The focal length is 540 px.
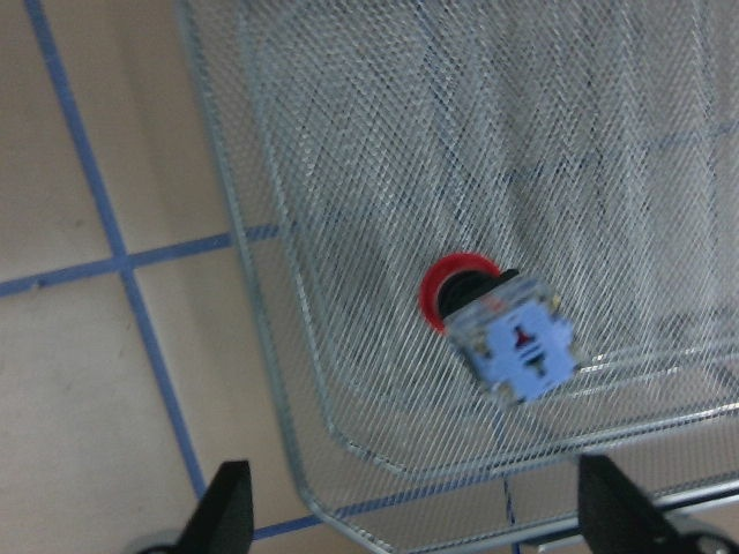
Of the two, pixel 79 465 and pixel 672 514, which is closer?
pixel 672 514

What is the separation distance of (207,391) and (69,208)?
15.9 centimetres

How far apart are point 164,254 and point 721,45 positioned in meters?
0.395

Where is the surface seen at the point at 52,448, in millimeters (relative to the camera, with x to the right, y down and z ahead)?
(-236, 127, 396)

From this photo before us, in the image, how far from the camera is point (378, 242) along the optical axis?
366 millimetres

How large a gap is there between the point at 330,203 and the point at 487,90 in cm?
12.4

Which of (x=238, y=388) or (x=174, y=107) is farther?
(x=238, y=388)

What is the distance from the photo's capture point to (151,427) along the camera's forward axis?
1.315 ft

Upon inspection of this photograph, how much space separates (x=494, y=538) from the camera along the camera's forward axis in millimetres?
271

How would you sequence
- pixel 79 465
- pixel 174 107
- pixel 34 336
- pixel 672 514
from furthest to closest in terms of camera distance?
1. pixel 79 465
2. pixel 34 336
3. pixel 174 107
4. pixel 672 514

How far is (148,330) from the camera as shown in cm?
38.3

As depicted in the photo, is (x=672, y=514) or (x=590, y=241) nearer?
(x=672, y=514)

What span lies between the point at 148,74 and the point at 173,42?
26mm

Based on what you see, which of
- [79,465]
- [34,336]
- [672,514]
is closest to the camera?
[672,514]

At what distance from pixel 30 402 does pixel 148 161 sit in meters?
0.196

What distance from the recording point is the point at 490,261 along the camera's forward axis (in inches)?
13.93

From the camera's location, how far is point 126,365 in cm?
38.7

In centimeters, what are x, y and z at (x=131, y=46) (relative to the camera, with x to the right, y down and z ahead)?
(-15.2, -14.6, 33.9)

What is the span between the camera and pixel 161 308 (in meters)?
0.380

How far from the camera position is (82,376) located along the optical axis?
15.18 inches

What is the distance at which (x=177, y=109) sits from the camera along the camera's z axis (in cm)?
35.0

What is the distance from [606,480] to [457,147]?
0.255m

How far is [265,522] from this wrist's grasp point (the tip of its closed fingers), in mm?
320

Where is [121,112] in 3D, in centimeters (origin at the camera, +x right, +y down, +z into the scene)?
(-16.2, -10.7, 34.7)

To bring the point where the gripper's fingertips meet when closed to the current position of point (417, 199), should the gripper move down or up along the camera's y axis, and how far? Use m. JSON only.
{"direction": "up", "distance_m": 0.109}

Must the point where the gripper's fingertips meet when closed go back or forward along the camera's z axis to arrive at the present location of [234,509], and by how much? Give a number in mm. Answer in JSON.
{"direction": "back", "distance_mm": 31}

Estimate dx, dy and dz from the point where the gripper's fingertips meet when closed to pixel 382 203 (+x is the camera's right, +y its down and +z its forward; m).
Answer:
(-0.005, -0.107, 0.197)
